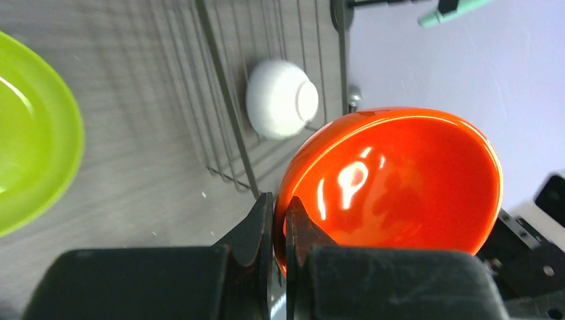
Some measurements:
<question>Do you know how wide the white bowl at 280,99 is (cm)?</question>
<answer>~10.7 centimetres.</answer>
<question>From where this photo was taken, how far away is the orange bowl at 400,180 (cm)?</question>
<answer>~16.6 centimetres.</answer>
